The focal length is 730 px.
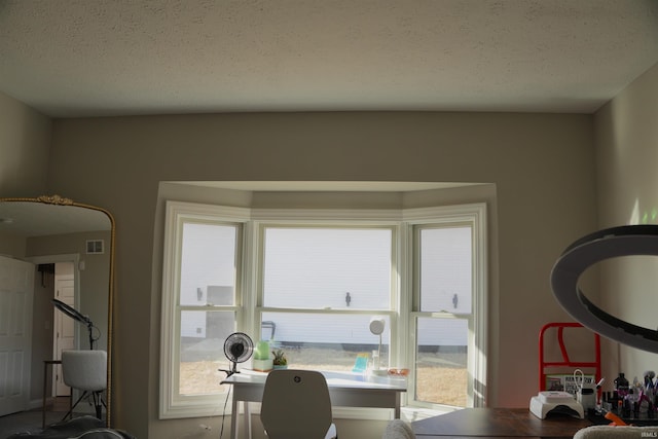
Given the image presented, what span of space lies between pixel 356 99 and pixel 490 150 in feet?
3.44

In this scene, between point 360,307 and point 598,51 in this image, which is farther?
point 360,307

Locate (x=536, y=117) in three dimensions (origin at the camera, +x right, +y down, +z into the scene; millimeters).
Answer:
(1477, -726, 5176)

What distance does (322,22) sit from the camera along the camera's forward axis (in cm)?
358

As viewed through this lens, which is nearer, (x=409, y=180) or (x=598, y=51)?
(x=598, y=51)

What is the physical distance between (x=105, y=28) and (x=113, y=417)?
2.89 m

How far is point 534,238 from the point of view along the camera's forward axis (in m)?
5.08

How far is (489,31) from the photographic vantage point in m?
3.65

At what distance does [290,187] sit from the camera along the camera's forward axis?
218 inches

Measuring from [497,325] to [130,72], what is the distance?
295 centimetres

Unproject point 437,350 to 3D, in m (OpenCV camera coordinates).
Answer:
(0.82, 0.99, 5.52)

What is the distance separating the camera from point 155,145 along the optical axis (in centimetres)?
540

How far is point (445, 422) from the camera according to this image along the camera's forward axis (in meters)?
3.81

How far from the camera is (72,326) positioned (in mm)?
5078

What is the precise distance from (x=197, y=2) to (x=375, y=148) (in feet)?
7.03

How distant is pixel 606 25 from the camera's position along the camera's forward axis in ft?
11.7

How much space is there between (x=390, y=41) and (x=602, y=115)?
194 centimetres

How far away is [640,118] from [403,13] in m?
1.80

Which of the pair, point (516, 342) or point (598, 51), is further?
point (516, 342)

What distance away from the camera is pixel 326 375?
17.4ft

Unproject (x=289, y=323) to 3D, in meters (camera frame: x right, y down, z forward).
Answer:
(-0.32, 0.83, 5.79)
